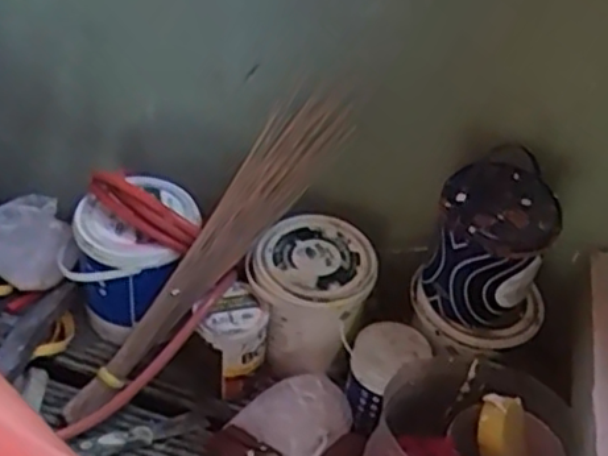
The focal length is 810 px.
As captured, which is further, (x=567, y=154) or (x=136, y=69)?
(x=136, y=69)

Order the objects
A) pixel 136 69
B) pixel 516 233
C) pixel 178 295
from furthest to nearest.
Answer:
pixel 136 69 > pixel 178 295 > pixel 516 233

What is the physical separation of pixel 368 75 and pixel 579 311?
0.441m

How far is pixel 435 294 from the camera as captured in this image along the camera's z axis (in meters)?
1.107

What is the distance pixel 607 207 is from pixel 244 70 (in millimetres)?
522

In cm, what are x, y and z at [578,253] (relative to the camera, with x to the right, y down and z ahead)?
(39.9, 3.7, 116.5)

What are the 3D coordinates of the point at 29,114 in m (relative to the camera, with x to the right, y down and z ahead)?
(-0.432, -0.180, 1.279)

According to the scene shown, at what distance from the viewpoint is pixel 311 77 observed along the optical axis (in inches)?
43.87

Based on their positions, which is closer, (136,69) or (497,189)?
(497,189)

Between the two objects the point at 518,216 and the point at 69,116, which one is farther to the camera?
the point at 69,116

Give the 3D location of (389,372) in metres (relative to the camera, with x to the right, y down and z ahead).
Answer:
(0.113, 0.191, 1.064)

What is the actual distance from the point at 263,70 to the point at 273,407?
46.3 cm

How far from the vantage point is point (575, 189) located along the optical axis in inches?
42.02

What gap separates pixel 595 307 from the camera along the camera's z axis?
108.3 centimetres

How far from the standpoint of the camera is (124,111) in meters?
1.237

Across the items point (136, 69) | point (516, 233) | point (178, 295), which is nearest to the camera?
point (516, 233)

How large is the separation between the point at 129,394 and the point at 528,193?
2.084 ft

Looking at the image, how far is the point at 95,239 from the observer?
1.128m

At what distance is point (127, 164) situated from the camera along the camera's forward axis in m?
1.252

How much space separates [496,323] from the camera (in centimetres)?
109.5

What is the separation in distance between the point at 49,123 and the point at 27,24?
0.501 feet

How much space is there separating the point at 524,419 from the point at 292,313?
0.338 meters

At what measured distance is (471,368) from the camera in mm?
1036
